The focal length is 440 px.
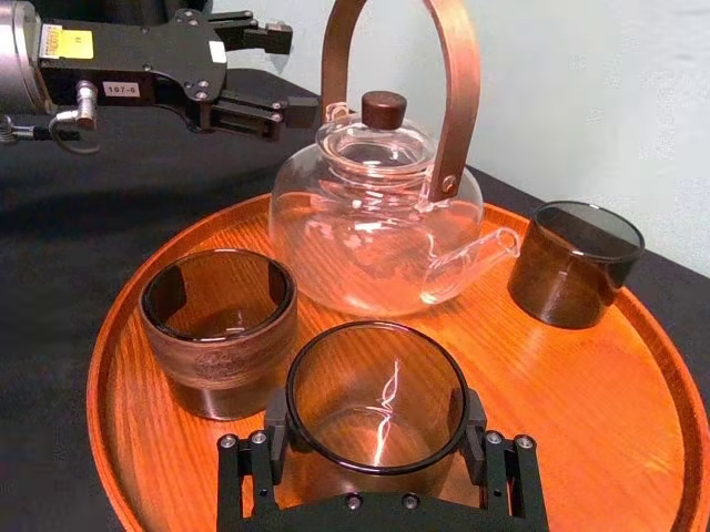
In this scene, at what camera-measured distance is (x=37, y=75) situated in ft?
0.740

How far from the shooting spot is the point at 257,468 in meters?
0.146

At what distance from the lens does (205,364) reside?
181mm

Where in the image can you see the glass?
[376, 400]

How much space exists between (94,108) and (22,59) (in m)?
0.036

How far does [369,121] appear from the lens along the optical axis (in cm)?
25.1

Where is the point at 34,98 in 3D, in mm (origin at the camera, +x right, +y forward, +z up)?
(-170, 228, 92)

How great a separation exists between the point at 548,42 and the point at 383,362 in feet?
1.137

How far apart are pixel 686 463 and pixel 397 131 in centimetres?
22.5

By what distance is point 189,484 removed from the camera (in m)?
0.188

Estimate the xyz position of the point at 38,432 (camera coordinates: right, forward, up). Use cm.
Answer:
(-15.3, 20.7, -7.7)

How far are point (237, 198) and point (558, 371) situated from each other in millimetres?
295

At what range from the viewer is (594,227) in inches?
10.73

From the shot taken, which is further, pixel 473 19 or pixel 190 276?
pixel 473 19

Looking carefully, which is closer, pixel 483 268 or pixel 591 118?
pixel 483 268

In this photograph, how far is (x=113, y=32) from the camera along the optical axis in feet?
0.816

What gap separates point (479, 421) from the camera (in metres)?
0.162

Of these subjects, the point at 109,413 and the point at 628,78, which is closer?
the point at 109,413
